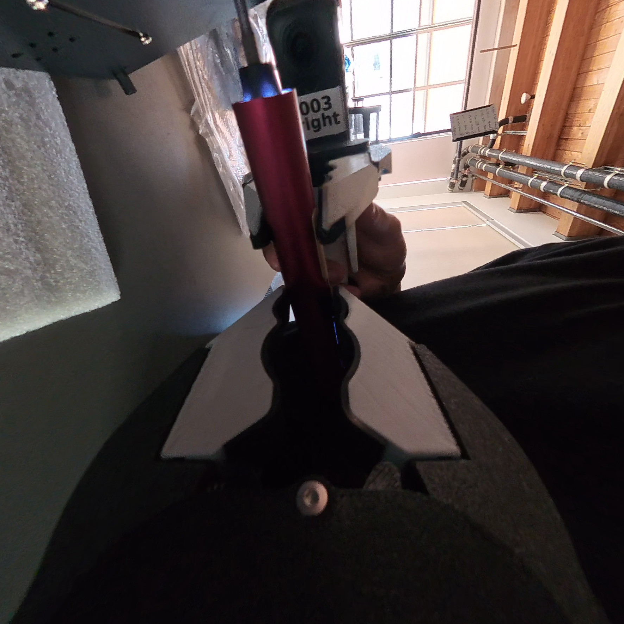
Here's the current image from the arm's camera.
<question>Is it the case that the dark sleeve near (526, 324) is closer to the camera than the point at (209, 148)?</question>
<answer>Yes.</answer>
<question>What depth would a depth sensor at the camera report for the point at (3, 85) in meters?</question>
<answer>0.111 m.</answer>
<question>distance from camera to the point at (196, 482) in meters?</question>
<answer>0.057 m.</answer>
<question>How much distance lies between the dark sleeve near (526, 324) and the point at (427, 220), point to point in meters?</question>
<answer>4.911 m.</answer>
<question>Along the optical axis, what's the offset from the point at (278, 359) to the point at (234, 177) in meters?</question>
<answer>0.052 m.</answer>
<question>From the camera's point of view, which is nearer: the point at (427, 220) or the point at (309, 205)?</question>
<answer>The point at (309, 205).</answer>
